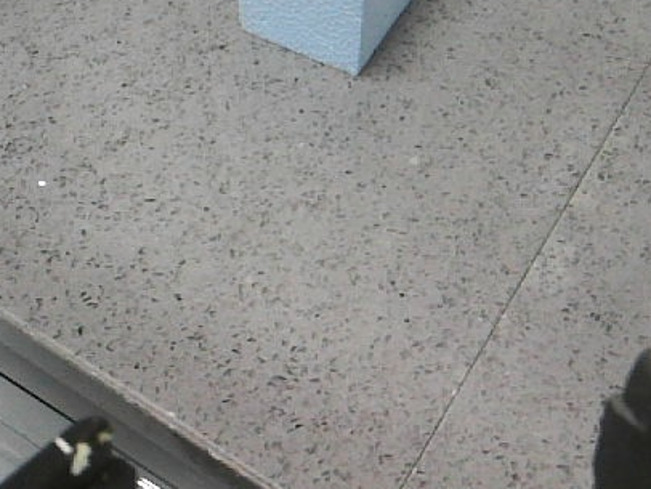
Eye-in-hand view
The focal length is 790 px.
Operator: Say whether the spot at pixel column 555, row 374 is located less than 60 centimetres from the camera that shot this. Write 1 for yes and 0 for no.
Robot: 1
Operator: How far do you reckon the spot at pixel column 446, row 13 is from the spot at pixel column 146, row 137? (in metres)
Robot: 0.153 metres
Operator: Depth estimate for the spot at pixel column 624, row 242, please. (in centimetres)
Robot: 30.7 centimetres
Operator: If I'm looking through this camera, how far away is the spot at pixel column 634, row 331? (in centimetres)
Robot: 28.6 centimetres
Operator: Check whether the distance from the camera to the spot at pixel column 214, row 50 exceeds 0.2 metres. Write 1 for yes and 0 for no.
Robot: 1
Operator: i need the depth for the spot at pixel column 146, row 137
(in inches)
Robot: 12.9 inches
